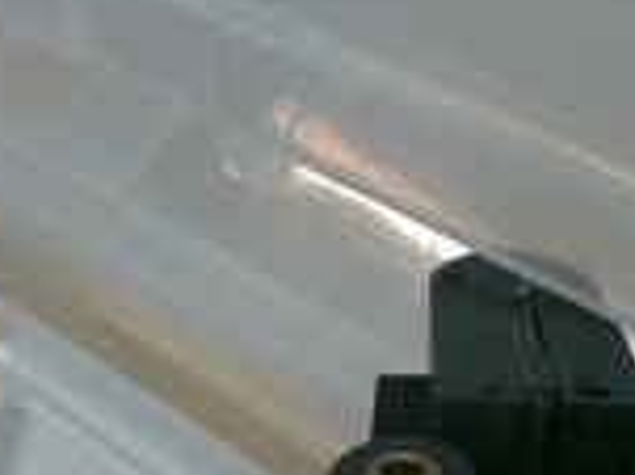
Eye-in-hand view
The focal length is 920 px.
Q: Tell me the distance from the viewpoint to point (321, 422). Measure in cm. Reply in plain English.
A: Measured from the camera, point (321, 422) is 27.1 cm away.
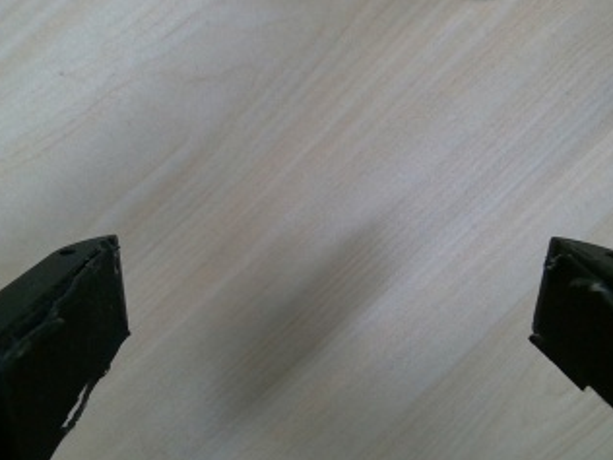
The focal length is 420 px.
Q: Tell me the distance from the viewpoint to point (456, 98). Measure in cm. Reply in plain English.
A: Measured from the camera, point (456, 98) is 15.3 cm away.
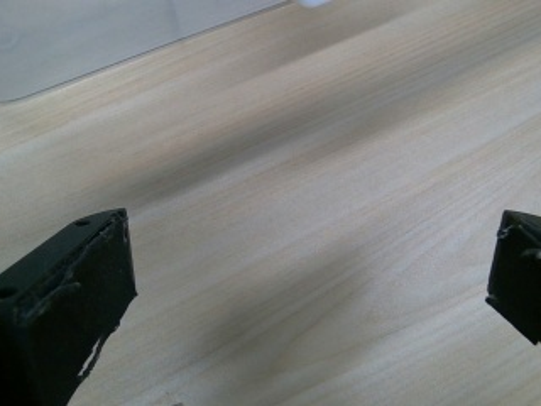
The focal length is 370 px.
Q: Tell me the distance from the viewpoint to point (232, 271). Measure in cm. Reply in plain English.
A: Measured from the camera, point (232, 271) is 13.9 cm away.
